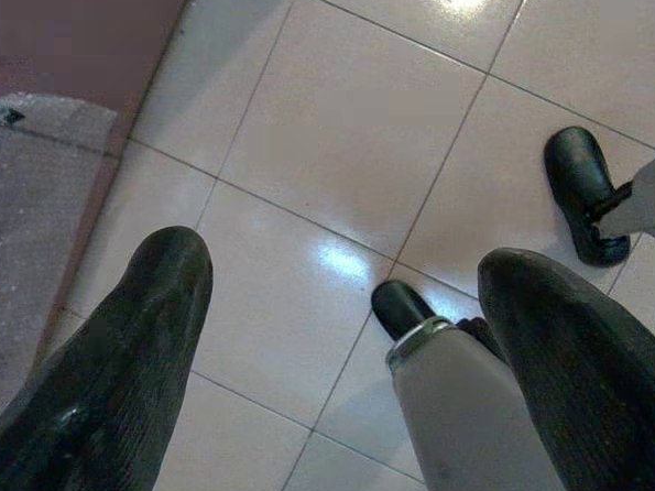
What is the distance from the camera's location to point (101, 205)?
0.618 m

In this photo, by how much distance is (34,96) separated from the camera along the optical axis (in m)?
0.387

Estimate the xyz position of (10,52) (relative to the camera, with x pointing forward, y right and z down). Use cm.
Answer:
(35.3, -25.2, -15.4)

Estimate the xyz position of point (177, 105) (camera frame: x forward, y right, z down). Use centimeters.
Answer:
(63.2, -21.2, -19.9)

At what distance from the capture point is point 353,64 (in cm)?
60.9

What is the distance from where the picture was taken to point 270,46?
614mm

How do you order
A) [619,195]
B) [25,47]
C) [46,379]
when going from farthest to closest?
[619,195] > [25,47] > [46,379]

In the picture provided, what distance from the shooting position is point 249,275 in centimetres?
65.0

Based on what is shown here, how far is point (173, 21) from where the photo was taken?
1.981 feet

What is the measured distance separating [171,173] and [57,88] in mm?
232

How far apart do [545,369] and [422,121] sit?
0.573m

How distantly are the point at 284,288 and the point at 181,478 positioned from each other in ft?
1.146

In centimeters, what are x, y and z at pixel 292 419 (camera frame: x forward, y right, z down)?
(67.6, -5.4, 26.4)

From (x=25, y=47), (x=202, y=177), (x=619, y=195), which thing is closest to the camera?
(x=25, y=47)

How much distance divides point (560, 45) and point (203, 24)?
1.578ft

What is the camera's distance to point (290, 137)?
2.059 feet

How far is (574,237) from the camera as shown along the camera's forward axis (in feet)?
2.008

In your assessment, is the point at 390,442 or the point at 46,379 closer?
the point at 46,379

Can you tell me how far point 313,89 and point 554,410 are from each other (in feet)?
1.954

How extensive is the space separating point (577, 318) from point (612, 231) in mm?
578

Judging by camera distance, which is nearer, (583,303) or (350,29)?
(583,303)

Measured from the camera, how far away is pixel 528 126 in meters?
0.607

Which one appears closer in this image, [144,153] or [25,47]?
[25,47]
